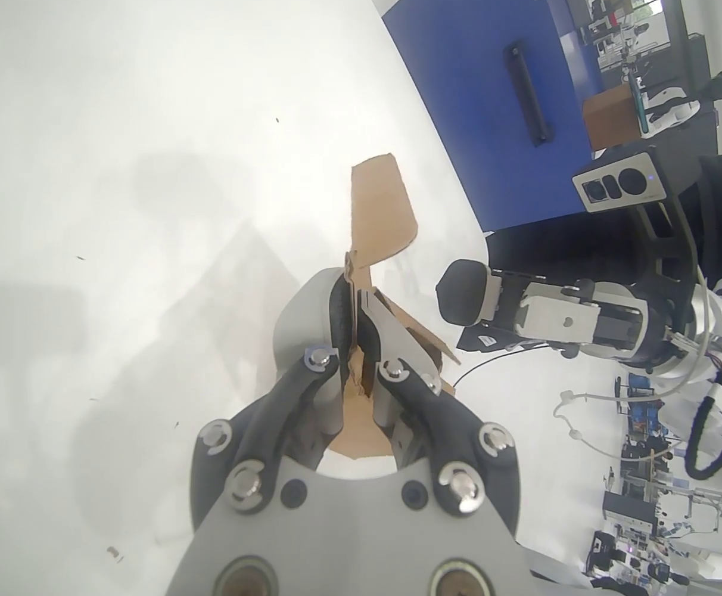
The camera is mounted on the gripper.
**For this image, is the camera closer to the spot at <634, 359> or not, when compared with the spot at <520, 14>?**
Yes.

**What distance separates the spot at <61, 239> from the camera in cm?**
Roughly 14.1 centimeters.

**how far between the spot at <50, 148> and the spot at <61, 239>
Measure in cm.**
Roughly 5.1 centimeters.

